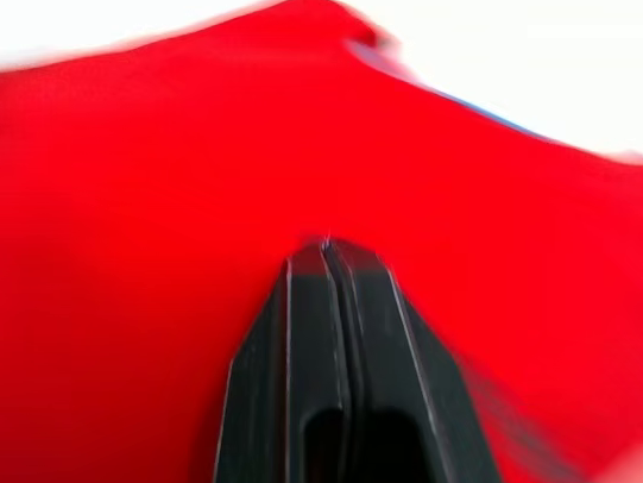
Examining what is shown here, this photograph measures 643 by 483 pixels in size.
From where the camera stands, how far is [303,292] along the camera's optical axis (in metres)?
0.067

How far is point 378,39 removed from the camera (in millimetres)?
205

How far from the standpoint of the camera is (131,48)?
169mm

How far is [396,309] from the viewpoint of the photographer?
2.60 inches

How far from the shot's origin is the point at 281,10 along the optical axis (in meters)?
0.197

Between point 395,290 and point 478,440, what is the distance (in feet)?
0.073

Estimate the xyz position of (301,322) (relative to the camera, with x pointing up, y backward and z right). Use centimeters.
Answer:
(-1.1, -6.3, -0.3)

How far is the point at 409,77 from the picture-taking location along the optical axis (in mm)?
181

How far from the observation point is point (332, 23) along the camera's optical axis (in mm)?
197

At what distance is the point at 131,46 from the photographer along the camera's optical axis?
171mm

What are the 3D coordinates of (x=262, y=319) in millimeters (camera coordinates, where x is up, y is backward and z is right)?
(-11, -68, -9)

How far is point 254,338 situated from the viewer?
2.59 inches

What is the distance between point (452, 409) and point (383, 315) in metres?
0.015

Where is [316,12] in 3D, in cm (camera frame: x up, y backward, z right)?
(10.0, -20.1, -0.2)
